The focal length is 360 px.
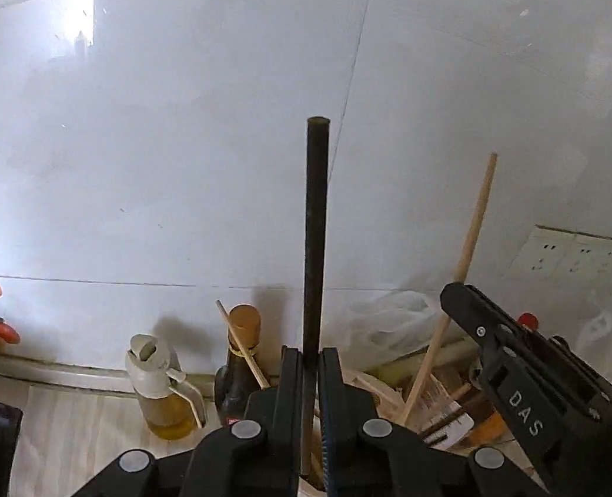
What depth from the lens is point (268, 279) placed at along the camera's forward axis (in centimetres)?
35.5

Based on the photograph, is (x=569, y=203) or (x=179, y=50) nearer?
(x=179, y=50)

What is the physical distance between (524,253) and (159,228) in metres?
0.40

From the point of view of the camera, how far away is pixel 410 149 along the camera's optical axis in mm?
281

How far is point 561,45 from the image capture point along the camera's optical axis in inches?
8.72

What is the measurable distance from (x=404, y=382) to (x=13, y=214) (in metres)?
0.47

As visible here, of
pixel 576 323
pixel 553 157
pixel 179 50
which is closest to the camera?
pixel 179 50

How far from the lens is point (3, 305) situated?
33.1 centimetres

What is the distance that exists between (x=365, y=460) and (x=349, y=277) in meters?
0.30

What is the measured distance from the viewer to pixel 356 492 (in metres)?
0.06

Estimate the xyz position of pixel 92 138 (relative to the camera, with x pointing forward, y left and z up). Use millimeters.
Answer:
(239, 167, 87)

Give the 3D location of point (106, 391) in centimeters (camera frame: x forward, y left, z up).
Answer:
(44.1, 29.1, -20.6)

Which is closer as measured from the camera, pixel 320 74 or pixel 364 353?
pixel 320 74

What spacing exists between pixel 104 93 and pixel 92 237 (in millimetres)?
138

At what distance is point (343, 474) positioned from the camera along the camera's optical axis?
0.07 m

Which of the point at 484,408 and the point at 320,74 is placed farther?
the point at 484,408

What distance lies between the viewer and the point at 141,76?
0.22m

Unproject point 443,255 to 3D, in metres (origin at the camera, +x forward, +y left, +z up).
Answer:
(0.361, -0.144, -0.007)

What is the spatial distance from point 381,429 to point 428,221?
0.929 feet

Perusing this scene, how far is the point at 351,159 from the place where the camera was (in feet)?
0.93

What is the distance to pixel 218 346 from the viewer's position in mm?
414

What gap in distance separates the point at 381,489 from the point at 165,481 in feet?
0.15

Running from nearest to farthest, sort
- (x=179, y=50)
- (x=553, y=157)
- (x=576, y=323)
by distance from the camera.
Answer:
1. (x=179, y=50)
2. (x=553, y=157)
3. (x=576, y=323)
